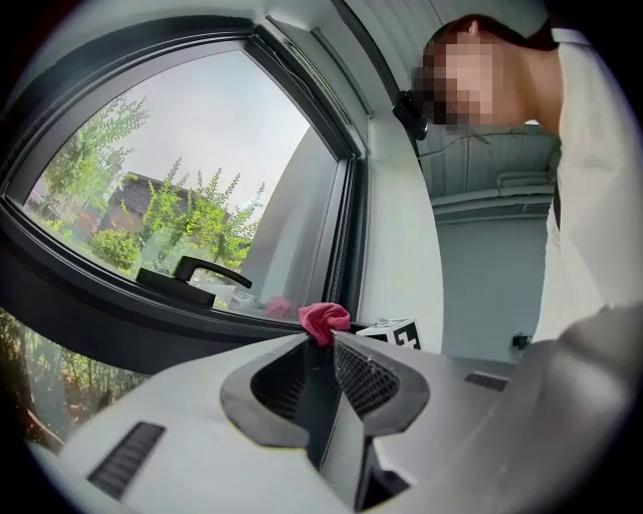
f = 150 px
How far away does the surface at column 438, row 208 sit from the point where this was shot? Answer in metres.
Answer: 1.481 metres or so.
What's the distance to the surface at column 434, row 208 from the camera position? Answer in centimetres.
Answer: The surface at column 434, row 208 sits about 150.6 centimetres away.
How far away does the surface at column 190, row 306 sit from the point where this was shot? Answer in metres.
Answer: Roughly 0.159 metres from the viewpoint.
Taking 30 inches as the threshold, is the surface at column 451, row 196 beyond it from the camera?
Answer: Yes.
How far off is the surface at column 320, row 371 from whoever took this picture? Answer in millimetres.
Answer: Roughly 368 millimetres from the viewpoint.
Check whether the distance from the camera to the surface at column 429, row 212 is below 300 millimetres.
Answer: No.
